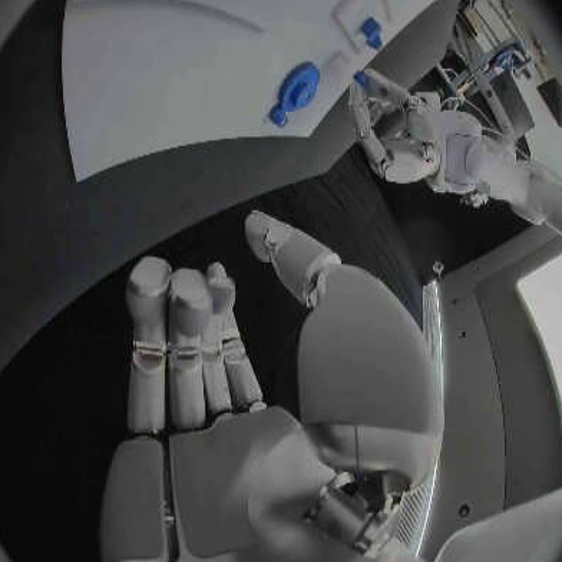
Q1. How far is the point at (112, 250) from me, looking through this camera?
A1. 0.200 metres.

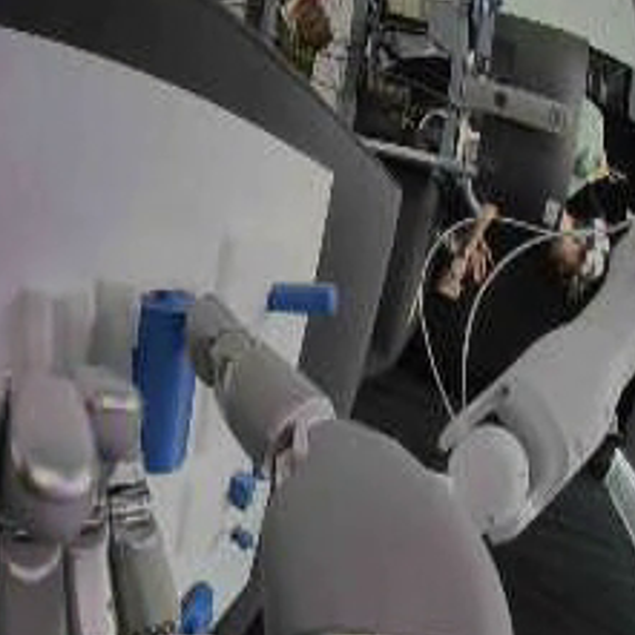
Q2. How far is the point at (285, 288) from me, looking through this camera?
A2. 0.250 metres.

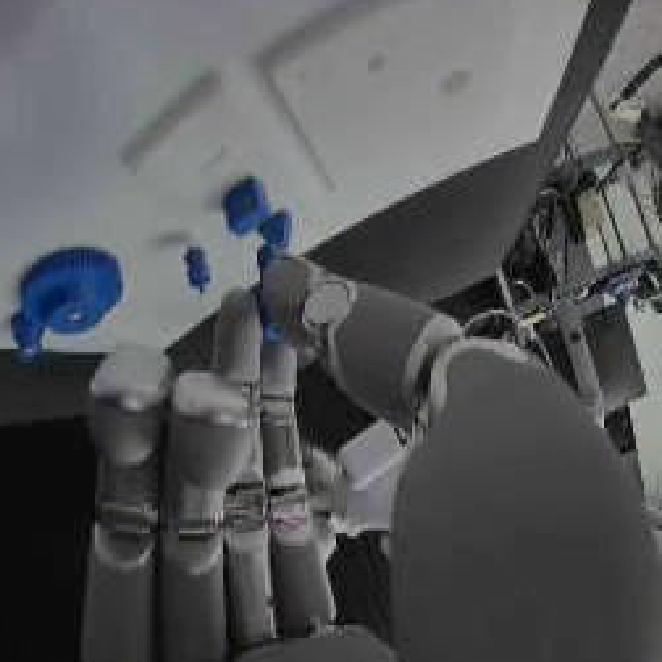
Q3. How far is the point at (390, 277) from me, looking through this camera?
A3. 0.442 metres.

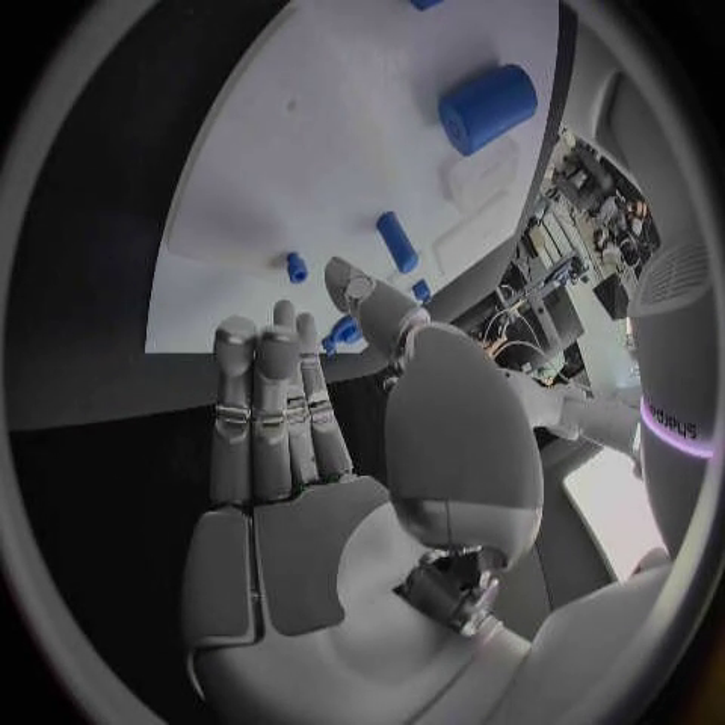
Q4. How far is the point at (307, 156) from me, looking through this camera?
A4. 0.084 metres.

